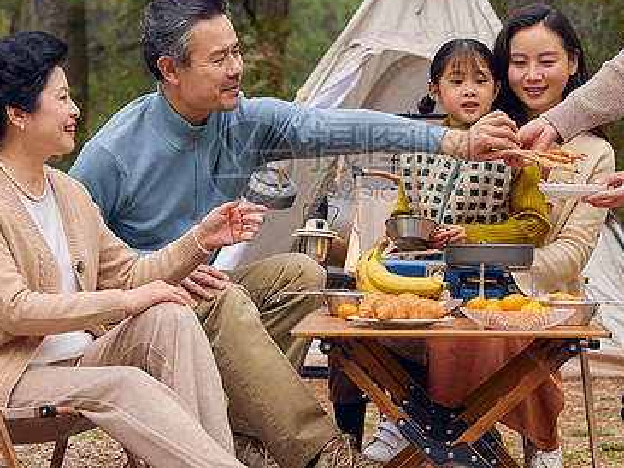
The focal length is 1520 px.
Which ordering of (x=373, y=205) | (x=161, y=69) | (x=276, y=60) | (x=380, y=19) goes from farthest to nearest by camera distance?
(x=276, y=60)
(x=380, y=19)
(x=373, y=205)
(x=161, y=69)

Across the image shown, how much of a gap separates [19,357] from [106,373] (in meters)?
0.26

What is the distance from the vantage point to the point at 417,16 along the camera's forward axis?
7.45 m

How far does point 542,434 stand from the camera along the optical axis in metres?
4.21

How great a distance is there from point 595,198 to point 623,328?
348 cm

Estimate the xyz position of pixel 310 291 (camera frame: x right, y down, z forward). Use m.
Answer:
(0.00, 0.14, 3.69)

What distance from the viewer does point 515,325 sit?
10.5ft

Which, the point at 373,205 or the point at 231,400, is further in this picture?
the point at 373,205

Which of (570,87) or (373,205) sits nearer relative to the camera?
(570,87)

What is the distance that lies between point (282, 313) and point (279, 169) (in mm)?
1093

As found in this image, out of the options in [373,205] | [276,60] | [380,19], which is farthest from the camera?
[276,60]

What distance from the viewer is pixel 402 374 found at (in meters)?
3.56

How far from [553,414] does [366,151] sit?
0.89 m

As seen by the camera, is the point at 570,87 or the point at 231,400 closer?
the point at 231,400

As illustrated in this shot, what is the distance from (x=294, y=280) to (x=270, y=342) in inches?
14.2

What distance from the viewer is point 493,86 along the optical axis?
436 cm

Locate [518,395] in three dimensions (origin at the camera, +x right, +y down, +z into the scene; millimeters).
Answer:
(452, 352, 3338)

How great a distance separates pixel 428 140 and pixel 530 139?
0.29 metres

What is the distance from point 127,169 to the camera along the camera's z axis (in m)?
4.14

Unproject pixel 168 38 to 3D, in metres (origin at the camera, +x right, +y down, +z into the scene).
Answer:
(-0.39, -0.53, 4.07)

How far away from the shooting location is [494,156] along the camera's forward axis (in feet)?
12.9

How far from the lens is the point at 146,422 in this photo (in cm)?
344

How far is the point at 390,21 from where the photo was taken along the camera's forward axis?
7.44 meters
